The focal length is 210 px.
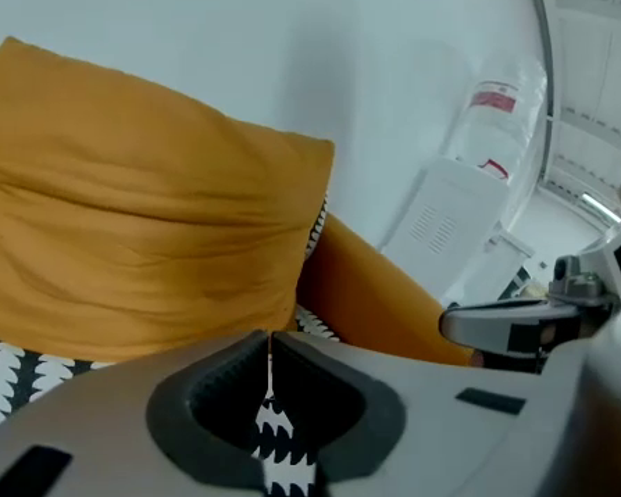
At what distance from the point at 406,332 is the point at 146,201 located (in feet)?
1.200

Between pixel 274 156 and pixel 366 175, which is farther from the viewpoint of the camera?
pixel 366 175

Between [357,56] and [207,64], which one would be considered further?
[357,56]

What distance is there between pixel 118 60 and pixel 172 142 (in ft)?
0.831

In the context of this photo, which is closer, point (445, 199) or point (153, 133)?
point (153, 133)

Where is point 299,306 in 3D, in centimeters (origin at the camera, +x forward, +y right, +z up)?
(45.4, -2.2, -12.6)

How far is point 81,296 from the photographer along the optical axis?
13.0cm

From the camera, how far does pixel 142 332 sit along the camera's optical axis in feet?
0.565

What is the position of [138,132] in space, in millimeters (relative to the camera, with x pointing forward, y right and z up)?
(145, -169, 117)

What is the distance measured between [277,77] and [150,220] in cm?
36.8

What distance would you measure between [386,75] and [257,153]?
48.4cm

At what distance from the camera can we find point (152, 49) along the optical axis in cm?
19.0

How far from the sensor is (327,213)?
0.509 metres

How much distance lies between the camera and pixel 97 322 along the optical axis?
0.142 meters

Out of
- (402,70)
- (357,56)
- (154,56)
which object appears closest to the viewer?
(154,56)

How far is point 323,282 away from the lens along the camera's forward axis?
0.425 metres

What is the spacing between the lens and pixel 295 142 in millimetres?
296

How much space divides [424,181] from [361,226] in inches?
11.11

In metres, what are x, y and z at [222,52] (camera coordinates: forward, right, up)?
(0.255, -0.139, 0.349)

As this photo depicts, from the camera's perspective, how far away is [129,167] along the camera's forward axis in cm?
14.3

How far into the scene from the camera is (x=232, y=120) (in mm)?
235

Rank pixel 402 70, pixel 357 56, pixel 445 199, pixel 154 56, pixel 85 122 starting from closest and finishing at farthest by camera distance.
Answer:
pixel 85 122 < pixel 154 56 < pixel 357 56 < pixel 402 70 < pixel 445 199

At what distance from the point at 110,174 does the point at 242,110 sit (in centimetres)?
29.2
